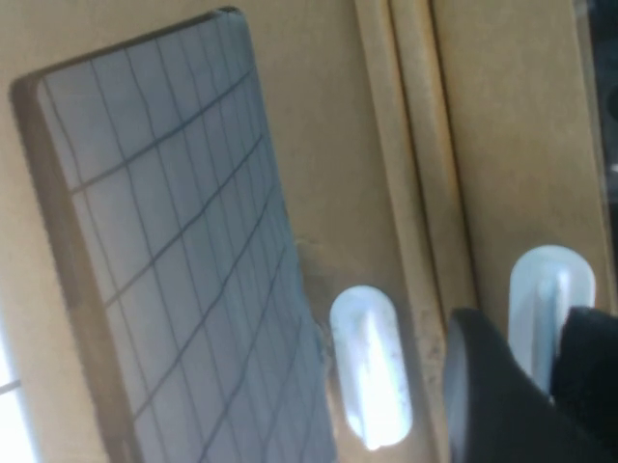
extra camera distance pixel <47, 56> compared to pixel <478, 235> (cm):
4.2
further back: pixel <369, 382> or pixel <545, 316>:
pixel <369, 382>
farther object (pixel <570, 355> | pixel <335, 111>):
pixel <335, 111>
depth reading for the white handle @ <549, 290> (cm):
11.6
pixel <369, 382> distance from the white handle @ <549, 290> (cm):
4.7
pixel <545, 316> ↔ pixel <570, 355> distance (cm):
0.8
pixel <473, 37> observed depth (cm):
12.0
